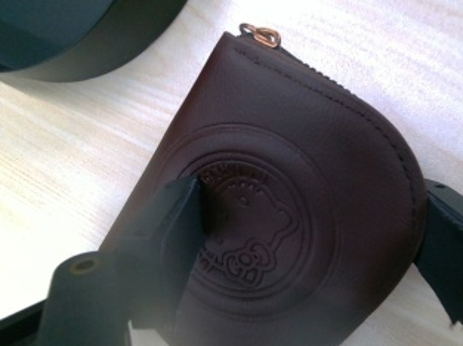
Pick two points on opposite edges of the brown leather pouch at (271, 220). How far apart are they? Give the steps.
Physical size: about 8.2 cm
Opposite edges: (155, 153), (391, 289)
Size in the image = sqrt((391 - 155)^2 + (289 - 153)^2) = 272 px
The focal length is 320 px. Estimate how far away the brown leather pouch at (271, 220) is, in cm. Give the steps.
Depth = focal length * physical size / size in the image = 320 * 8.2 / 272 = 9.6 cm
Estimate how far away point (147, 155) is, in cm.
13.5
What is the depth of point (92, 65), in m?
0.121
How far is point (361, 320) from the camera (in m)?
0.097
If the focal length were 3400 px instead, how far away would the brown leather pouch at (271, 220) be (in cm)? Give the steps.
Depth = focal length * physical size / size in the image = 3400 * 8.2 / 272 = 102.5 cm
